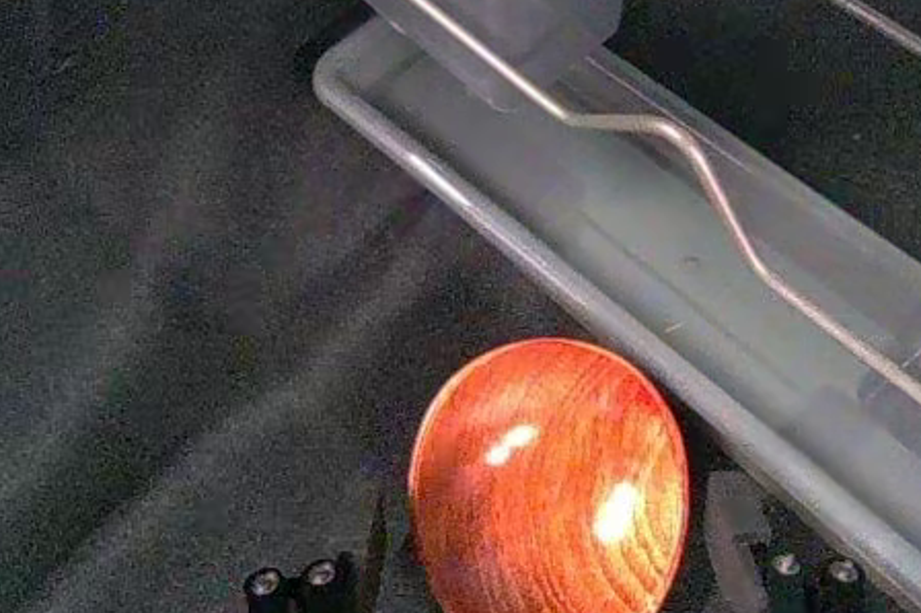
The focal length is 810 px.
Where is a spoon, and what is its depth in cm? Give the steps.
Position in the image: (547, 470)
Opposite edges: (414, 511), (687, 498)
Size in the image = √((687 − 414)² + (511 − 498)²) = 273 px
Physical size ≈ 5.9 cm
Distance from the camera = focal length × physical size ÷ size in the image = 810 × 5.9 ÷ 273 = 17.5 cm
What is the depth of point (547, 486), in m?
0.178
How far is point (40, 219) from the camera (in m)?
0.232
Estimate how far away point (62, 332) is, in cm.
21.6
